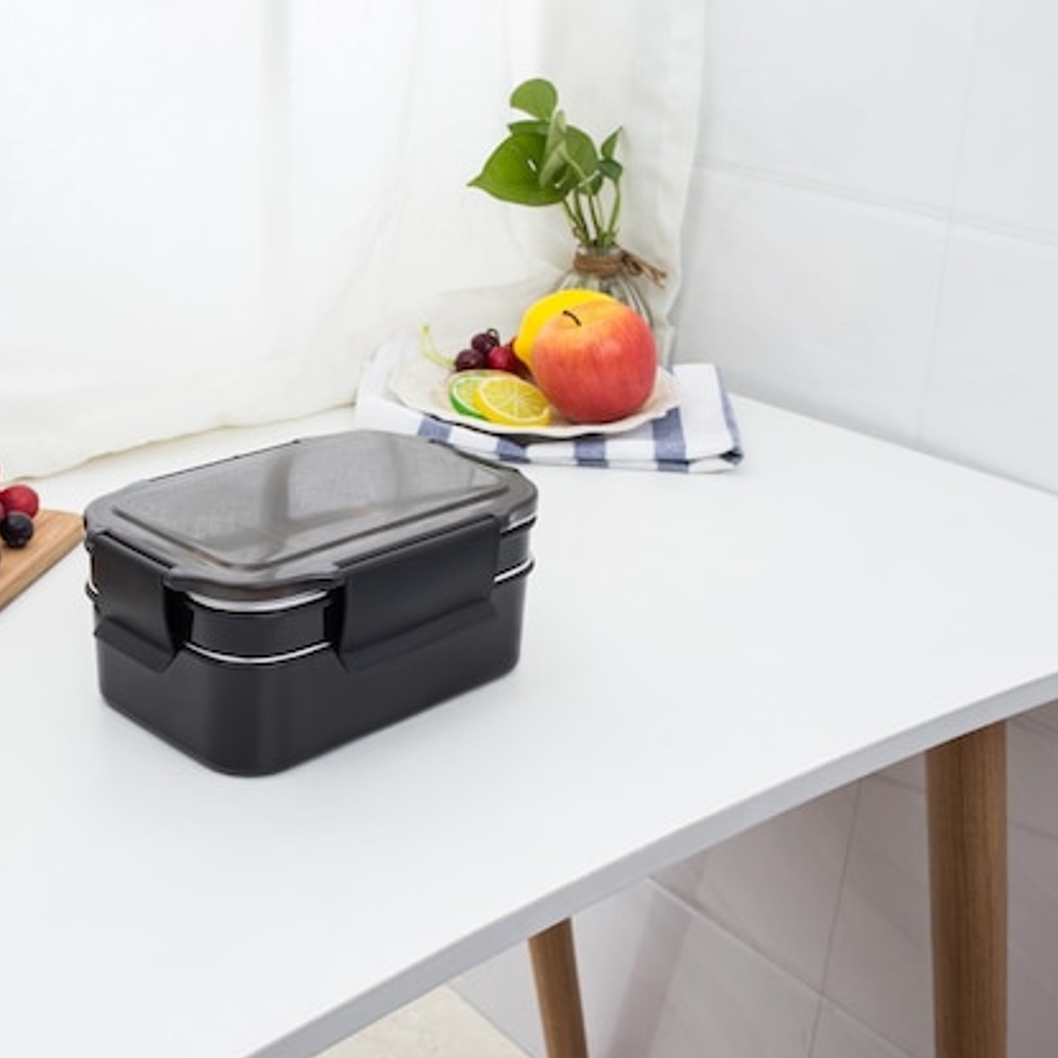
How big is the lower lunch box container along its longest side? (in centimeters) 18.7 cm
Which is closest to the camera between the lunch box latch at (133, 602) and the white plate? the lunch box latch
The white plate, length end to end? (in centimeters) 16.4 cm
